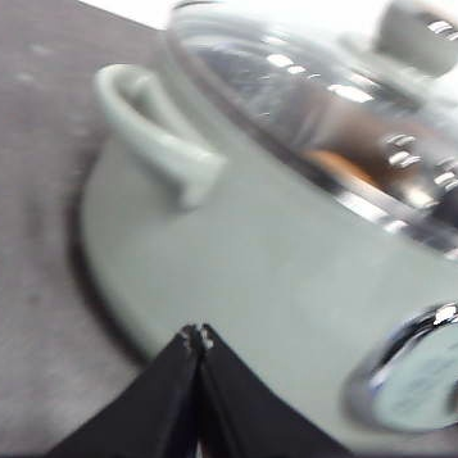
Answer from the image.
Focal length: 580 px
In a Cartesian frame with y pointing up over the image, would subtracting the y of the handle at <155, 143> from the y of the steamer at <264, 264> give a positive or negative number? Negative.
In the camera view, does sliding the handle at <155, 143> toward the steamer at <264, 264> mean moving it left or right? Right.
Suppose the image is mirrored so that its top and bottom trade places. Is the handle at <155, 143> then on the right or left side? Left.
